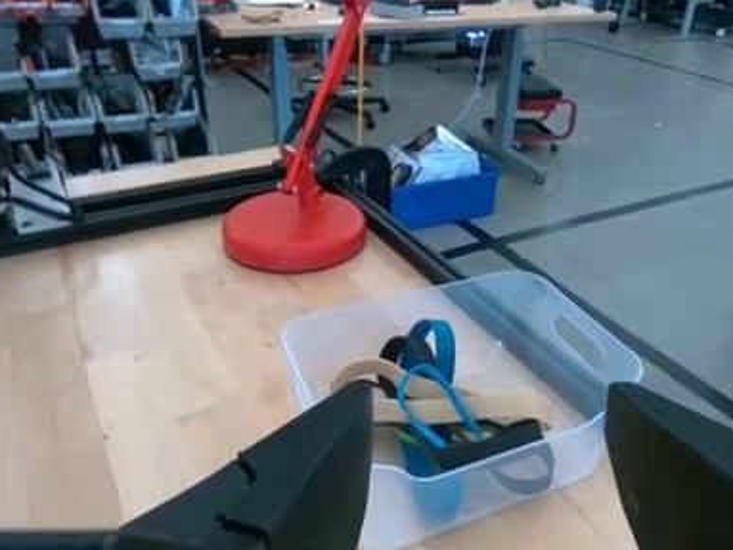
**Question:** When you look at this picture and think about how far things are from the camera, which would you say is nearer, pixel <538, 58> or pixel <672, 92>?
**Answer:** Pixel <672, 92>

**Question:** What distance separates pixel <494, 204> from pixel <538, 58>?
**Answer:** About 2.95 m

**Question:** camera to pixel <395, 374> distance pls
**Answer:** About 0.39 m

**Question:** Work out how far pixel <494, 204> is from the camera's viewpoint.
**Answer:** About 2.72 m

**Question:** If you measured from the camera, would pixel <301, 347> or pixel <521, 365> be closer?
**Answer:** Pixel <301, 347>

